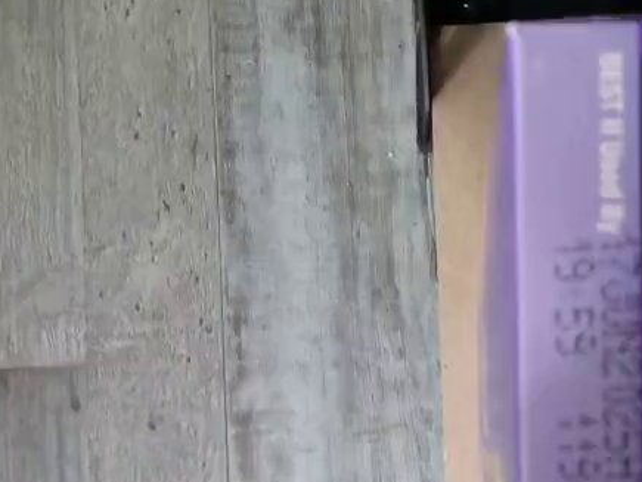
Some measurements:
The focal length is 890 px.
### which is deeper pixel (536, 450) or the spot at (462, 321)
spot at (462, 321)

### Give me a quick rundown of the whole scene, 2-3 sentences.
A grey wood-look plank surface fills the left and middle of the view. On the right there's a blurry purple box with printed text, next to a tan strip. Something black shows at the top right.

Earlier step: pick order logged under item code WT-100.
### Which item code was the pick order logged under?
The pick order was logged under item code WT-100.

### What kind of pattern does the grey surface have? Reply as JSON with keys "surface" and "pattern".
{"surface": "grey planks", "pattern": "wood grain"}

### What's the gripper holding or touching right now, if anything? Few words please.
Can't tell, no clear gripper contact visible

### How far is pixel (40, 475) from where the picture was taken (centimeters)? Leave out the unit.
37.7

